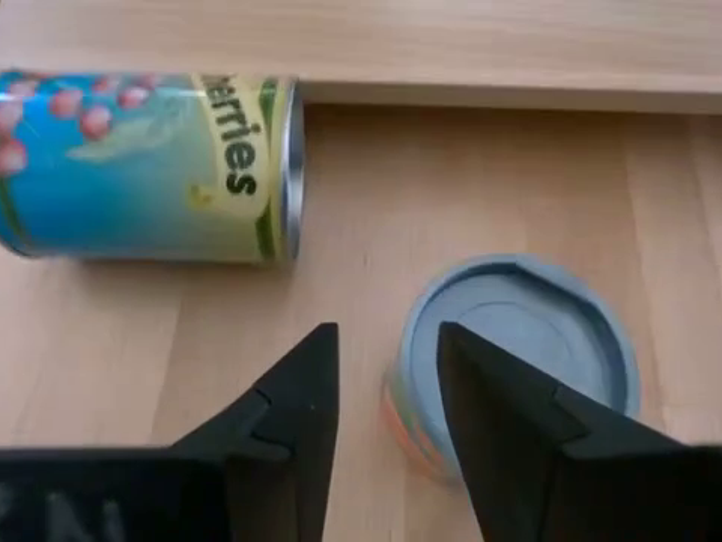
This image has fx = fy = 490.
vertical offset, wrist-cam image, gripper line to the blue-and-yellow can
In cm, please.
3.4 cm up
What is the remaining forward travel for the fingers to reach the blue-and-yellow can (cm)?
5.5 cm
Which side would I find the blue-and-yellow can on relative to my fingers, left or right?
left
